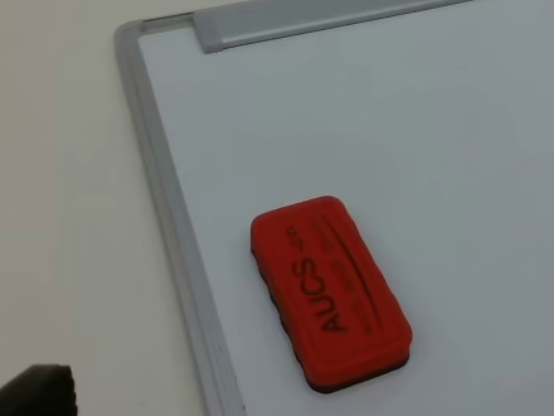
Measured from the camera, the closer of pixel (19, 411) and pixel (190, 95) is pixel (19, 411).
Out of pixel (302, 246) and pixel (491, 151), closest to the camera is pixel (302, 246).
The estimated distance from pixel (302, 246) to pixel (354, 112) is 14.0 cm.
